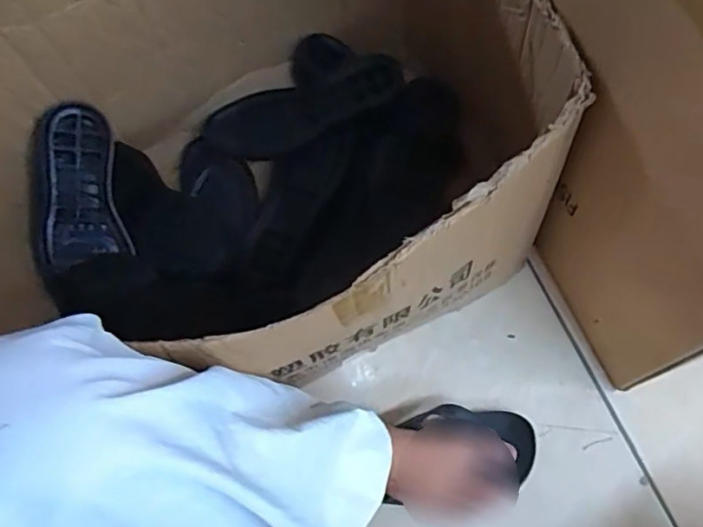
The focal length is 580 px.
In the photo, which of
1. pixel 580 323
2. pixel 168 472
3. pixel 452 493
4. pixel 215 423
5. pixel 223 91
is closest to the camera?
pixel 168 472

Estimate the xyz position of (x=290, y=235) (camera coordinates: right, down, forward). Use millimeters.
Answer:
(-68, -32, 681)

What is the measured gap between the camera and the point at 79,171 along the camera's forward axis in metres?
0.68

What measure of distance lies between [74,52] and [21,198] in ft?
0.54

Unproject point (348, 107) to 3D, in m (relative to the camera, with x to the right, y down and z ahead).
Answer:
(-0.003, -0.193, 0.728)

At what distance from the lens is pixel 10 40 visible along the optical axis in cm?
59.6

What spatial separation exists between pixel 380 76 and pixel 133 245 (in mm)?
356

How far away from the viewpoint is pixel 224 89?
0.78 meters

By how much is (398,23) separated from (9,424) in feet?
2.12

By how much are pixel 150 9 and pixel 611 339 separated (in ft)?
2.02

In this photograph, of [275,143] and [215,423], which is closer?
[215,423]

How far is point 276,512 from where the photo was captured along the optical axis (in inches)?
13.81

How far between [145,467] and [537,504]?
513 mm

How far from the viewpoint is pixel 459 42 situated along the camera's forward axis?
0.72 m

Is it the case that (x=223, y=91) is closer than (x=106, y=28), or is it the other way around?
(x=106, y=28)

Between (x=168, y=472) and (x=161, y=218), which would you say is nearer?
(x=168, y=472)

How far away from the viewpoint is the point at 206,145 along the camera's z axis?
0.75 meters

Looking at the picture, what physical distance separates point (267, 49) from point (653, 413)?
64.6 cm

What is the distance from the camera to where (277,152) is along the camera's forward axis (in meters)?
0.72

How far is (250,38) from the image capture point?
73.1 centimetres

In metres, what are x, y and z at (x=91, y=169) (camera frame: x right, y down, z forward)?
(-0.288, -0.105, 0.685)

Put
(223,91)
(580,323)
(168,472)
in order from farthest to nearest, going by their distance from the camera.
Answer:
(223,91), (580,323), (168,472)

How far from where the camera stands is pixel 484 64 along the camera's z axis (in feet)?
2.39
